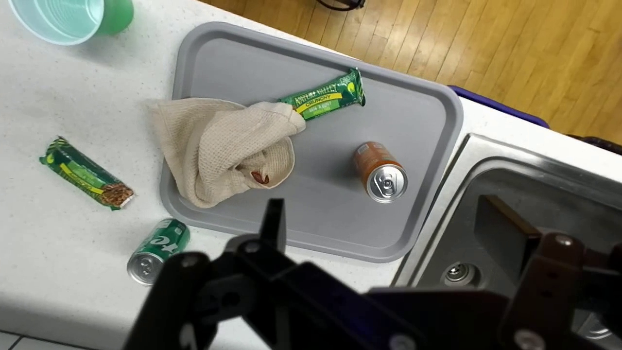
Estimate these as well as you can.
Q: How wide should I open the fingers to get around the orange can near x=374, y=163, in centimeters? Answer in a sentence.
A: From the image, the width of the orange can near x=374, y=163 is estimated at 5.2 centimeters.
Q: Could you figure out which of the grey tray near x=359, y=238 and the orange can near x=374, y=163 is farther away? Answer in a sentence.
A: Measured from the camera, the farther of the grey tray near x=359, y=238 and the orange can near x=374, y=163 is the grey tray.
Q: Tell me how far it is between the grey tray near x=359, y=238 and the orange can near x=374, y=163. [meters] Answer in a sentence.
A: From the grey tray near x=359, y=238 to the orange can near x=374, y=163 it is 0.186 meters.
